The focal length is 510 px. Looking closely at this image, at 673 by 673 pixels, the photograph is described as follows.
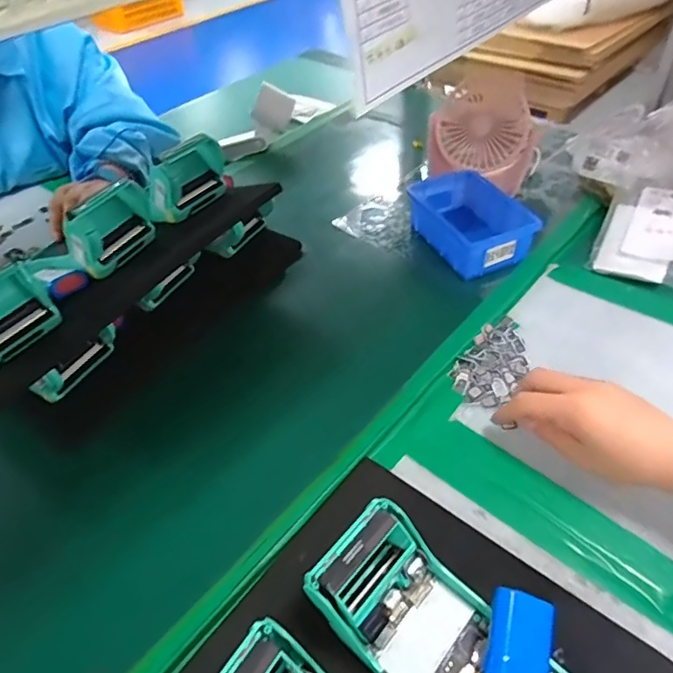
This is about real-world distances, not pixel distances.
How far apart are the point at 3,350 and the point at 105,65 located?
1.963 ft

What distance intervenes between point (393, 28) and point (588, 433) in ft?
1.003

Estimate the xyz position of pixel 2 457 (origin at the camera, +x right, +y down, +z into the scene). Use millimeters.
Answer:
(-322, 117, 492)

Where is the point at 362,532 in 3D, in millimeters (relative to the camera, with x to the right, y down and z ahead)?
(16, 125, 325)

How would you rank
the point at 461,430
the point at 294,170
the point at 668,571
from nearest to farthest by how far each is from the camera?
the point at 668,571 → the point at 461,430 → the point at 294,170

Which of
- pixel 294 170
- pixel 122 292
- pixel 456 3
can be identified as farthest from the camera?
pixel 294 170

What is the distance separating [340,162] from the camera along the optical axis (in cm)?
90.5

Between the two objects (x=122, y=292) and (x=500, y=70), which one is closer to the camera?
(x=122, y=292)

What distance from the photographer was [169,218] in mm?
535

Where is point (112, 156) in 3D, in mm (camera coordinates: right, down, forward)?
(-305, -246, 695)

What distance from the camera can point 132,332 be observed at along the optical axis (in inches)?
22.84

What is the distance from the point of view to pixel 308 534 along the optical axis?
1.302 feet

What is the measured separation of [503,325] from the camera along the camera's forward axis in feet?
1.770

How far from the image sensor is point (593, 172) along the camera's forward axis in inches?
26.61

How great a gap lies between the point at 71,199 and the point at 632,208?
0.676 meters

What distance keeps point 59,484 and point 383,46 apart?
48.2 centimetres

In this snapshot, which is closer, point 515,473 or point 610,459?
point 610,459

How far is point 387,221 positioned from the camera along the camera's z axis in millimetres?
679

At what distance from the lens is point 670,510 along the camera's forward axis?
39.3cm

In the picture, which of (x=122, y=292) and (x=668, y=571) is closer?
(x=668, y=571)

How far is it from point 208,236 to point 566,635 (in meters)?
0.469

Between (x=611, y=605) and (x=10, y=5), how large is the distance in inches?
17.72

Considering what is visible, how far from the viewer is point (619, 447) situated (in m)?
0.372
